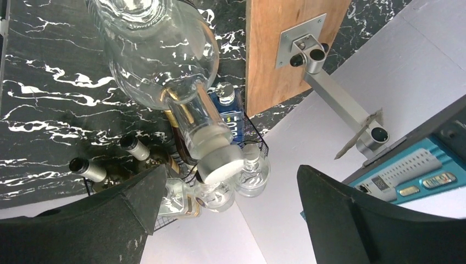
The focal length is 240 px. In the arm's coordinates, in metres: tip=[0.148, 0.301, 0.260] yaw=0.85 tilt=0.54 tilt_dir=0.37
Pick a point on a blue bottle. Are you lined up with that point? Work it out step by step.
Blue bottle: at (225, 97)
Where the gripper would land: (218, 143)
Offset right in the image ≈ 0.083 m
Offset up in the image ≈ -0.204 m, after correcting for the viewing angle (in raw pixels, the point is above the landing spot)
Image right, in the arm's axes = (cos(yaw), sin(yaw)) = (cos(0.85), sin(0.85)) = (0.660, 0.751)
Image up, in the arm's axes = (-sin(yaw), cos(yaw)) = (-0.751, 0.660)
Move = offset right × image right + offset up × image up = 0.083 × (0.660, 0.751) + (-0.204) × (-0.751, 0.660) = (0.208, -0.072) m
Goal = tip + move = (0.148, 0.301) + (0.208, -0.072) = (0.356, 0.229) m
Length of the move = √(0.208² + (-0.072)²) = 0.220 m
Lined up (within 0.02 m)? 0.220 ≥ 0.02, so no
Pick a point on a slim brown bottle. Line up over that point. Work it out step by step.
Slim brown bottle: at (107, 176)
Where the gripper would land: (218, 143)
Offset right in the image ≈ -0.175 m
Offset up in the image ≈ -0.315 m
Image right, in the arm's axes = (cos(yaw), sin(yaw)) = (cos(0.85), sin(0.85)) = (0.660, 0.751)
Image up, in the arm's axes = (-sin(yaw), cos(yaw)) = (-0.751, 0.660)
Move = offset right × image right + offset up × image up = -0.175 × (0.660, 0.751) + (-0.315) × (-0.751, 0.660) = (0.121, -0.339) m
Goal = tip + move = (0.148, 0.301) + (0.121, -0.339) = (0.269, -0.038) m
Length of the move = √(0.121² + (-0.339)²) = 0.360 m
Lined up already (within 0.02 m)? 0.360 ≥ 0.02, so no
